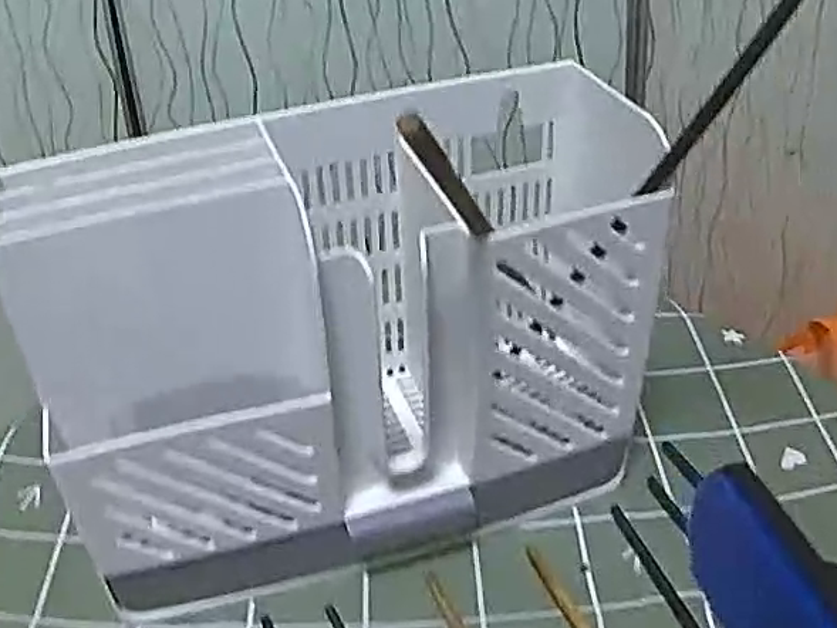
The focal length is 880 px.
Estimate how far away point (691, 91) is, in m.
0.73
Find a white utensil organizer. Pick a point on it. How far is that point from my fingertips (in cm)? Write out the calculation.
Where the fingertips would meet: pixel (323, 468), depth ≈ 13.1 cm
White utensil organizer: pixel (289, 370), depth ≈ 30.7 cm
Forward = object depth - fingertip depth = 30.7 - 13.1 = 17.6 cm
Right of the fingertips ≈ -1.2 cm
Down from the fingertips ≈ 1.1 cm
Total distance = √(forward² + right² + down²) = √(17.6² + (-1.2)² + 1.1²) = 17.7 cm
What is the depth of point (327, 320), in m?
0.29
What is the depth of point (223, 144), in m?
0.33
